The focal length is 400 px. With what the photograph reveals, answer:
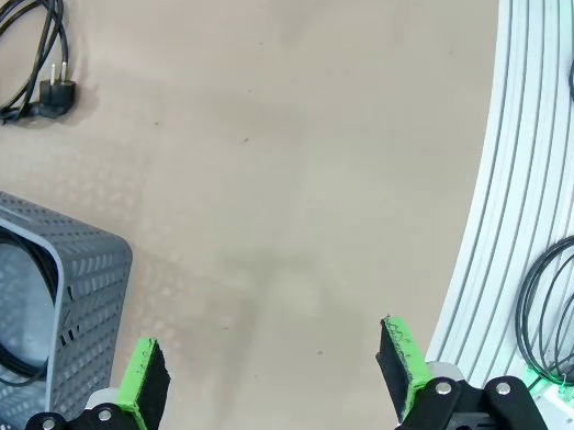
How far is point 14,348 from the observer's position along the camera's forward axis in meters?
0.35

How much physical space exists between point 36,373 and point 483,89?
0.53 m

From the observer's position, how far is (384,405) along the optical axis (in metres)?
0.34

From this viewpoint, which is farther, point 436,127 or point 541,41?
point 541,41

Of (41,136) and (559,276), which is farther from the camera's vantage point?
(559,276)

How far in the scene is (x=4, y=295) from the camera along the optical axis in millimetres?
346

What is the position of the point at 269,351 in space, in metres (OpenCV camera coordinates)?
(-0.016, 0.123, 0.341)

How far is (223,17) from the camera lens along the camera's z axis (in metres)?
0.33

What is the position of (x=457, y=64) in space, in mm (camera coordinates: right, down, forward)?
(158, -141, 329)

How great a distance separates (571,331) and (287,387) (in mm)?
453

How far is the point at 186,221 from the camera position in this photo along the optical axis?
339 millimetres

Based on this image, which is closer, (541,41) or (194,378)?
(194,378)

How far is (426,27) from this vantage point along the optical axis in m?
0.33

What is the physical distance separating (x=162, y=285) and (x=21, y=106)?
22.4cm

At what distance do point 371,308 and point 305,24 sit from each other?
0.26 meters

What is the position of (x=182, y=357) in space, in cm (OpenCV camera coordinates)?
(-9.7, 13.2, 34.3)

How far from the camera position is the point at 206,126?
33.6 centimetres

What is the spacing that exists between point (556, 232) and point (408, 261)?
1.020 ft

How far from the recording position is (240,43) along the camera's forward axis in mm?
333

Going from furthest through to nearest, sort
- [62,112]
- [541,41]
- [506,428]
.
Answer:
1. [541,41]
2. [62,112]
3. [506,428]

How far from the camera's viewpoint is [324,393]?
0.34m

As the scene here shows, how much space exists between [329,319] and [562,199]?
1.309ft

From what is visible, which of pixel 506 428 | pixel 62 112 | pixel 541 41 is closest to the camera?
pixel 506 428
